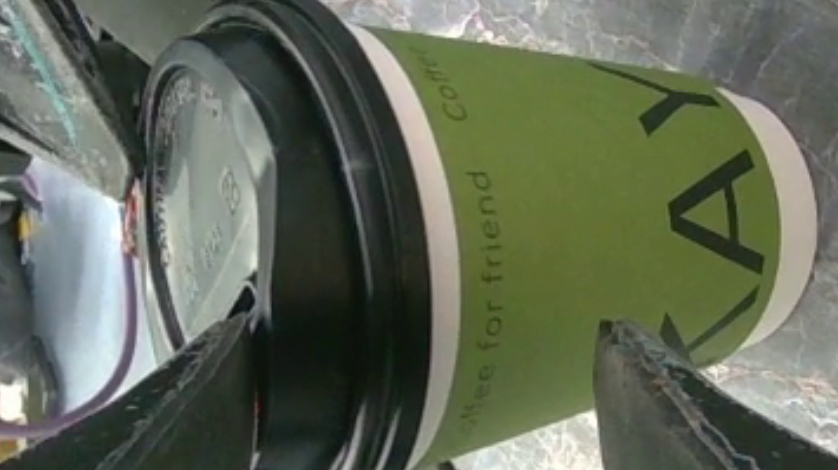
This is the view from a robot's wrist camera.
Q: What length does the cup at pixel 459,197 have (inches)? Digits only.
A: 4.7
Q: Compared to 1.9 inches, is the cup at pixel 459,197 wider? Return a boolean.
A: true
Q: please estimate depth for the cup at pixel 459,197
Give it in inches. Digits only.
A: 6.0
